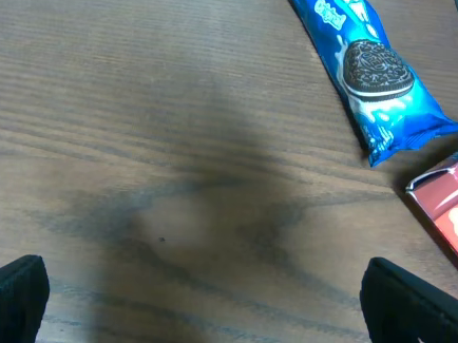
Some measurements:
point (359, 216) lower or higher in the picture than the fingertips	higher
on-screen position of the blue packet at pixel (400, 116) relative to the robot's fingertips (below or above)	above
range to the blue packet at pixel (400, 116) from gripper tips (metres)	0.164
